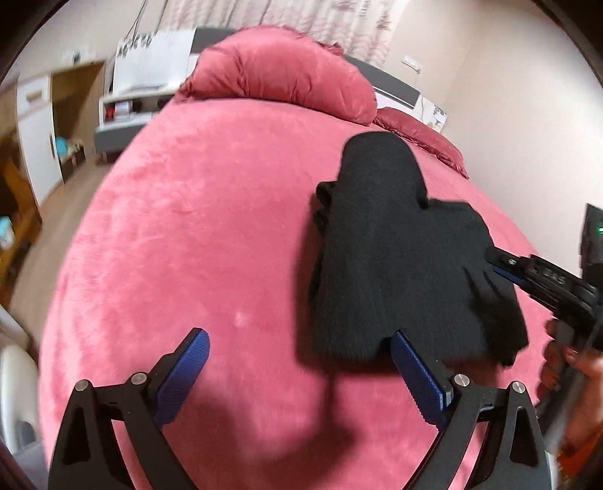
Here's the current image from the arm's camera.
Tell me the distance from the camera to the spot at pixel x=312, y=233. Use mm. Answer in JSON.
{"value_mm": 280}
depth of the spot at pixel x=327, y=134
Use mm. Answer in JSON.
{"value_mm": 538}
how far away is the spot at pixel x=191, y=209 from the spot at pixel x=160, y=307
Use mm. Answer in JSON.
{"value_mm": 131}
